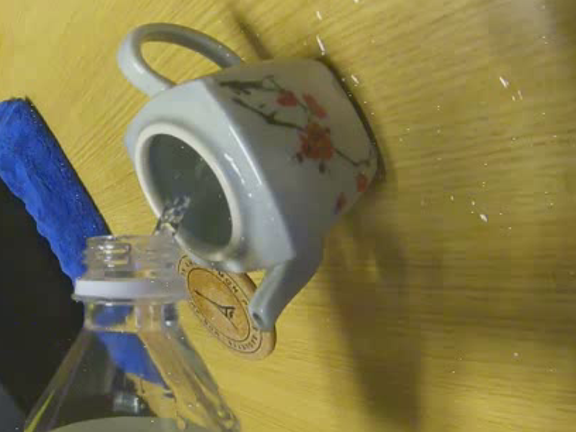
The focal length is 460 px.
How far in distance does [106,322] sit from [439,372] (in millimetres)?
149

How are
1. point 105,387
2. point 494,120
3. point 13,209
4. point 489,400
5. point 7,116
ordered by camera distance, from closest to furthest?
1. point 105,387
2. point 494,120
3. point 489,400
4. point 7,116
5. point 13,209

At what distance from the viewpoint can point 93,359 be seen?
0.090 meters

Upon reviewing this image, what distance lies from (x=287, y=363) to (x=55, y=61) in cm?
28.6

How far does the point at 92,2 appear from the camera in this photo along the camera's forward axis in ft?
0.702

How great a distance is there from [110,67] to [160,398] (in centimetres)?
22.2

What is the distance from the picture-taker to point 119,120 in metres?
0.265

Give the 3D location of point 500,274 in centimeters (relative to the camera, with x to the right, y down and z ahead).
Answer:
(7.5, 1.8, 14.2)

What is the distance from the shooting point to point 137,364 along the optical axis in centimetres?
9.1

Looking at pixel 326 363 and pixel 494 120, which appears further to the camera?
pixel 326 363

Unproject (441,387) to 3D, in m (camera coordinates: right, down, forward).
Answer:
(0.075, 0.080, 0.183)

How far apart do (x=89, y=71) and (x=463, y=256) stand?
243mm

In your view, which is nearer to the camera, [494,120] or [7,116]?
[494,120]

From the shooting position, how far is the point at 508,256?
0.137 m

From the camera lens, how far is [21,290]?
489 millimetres

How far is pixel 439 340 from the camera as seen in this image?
0.174m

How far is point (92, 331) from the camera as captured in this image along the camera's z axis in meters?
0.093
